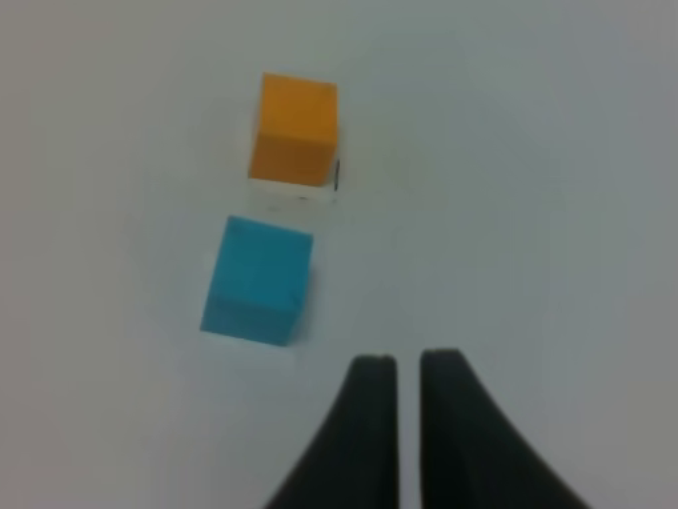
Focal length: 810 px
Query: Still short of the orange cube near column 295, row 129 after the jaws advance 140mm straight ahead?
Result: Yes
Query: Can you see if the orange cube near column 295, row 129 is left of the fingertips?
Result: Yes
